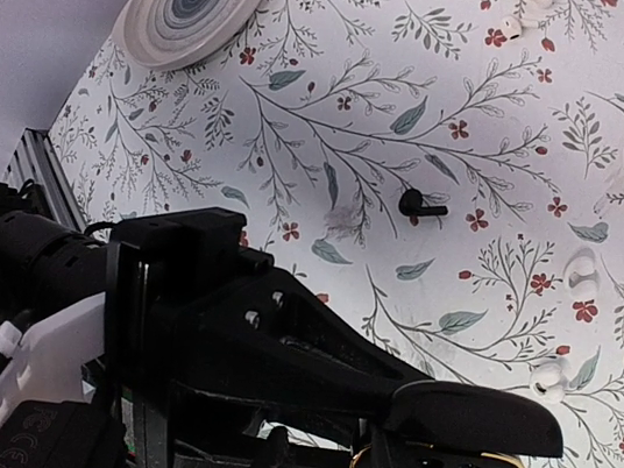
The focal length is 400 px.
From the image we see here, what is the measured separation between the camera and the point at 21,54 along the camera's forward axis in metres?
0.408

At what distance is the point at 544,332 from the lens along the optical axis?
216mm

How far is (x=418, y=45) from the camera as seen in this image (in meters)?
0.265

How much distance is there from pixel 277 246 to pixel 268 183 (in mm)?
49

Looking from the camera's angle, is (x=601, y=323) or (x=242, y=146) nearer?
(x=601, y=323)

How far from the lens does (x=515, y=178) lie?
9.13 inches

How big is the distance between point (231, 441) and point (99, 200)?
36.1 centimetres

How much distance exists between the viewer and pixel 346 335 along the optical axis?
0.432ft

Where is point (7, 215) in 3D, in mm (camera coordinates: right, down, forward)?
(-126, -8, 132)

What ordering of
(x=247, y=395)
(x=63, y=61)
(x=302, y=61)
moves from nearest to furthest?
(x=247, y=395)
(x=302, y=61)
(x=63, y=61)

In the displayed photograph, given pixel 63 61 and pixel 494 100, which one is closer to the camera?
pixel 494 100

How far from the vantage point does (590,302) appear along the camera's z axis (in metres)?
0.204

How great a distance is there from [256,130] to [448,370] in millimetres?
231

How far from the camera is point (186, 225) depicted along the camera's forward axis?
0.376 feet

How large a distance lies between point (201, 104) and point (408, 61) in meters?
0.186

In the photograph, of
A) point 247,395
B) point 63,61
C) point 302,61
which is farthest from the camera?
point 63,61

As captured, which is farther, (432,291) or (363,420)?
(432,291)

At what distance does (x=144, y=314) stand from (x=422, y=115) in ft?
0.740

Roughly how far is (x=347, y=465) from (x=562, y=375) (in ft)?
0.590

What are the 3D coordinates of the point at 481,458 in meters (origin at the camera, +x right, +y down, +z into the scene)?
(0.046, 0.061, 0.089)

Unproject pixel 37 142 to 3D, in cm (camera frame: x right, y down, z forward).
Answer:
(-40.9, -13.6, 48.5)

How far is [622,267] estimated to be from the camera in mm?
198

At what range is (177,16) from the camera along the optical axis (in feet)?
1.177
